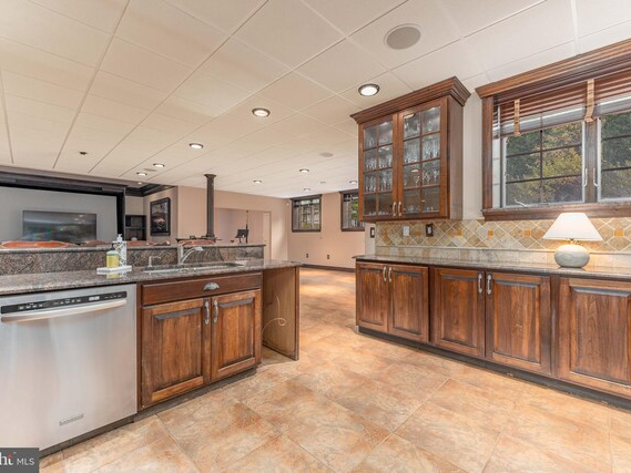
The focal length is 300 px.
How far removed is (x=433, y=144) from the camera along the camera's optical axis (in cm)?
291

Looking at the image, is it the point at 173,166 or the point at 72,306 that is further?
the point at 173,166

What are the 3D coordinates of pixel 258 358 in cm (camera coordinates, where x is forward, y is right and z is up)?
(243, -47, -100)

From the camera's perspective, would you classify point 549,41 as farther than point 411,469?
Yes

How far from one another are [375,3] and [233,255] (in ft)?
7.70

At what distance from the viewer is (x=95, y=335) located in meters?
1.66

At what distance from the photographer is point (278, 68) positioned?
97.5 inches

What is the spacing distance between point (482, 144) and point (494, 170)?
11.2 inches

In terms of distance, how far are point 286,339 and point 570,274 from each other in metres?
2.34

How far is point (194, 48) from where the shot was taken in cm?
221

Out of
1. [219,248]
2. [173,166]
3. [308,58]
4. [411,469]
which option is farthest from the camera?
[173,166]

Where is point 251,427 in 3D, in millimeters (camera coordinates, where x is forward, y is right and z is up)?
(1785, -389, -1152)

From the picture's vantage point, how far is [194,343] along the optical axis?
2046mm

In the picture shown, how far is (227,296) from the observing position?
222 cm

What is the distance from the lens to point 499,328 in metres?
2.44

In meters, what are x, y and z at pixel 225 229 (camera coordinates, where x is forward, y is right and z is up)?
(12.55, -3.81, 0.28)

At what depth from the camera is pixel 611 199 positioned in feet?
8.02

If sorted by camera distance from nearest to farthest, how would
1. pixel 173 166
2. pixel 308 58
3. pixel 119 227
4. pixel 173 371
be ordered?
pixel 173 371, pixel 308 58, pixel 173 166, pixel 119 227

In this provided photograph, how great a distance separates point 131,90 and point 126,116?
788 millimetres

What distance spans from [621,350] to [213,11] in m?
3.43

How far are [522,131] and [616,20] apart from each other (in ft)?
3.43

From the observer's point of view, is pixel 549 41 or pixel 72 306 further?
pixel 549 41

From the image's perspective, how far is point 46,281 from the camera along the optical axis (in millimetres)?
1583
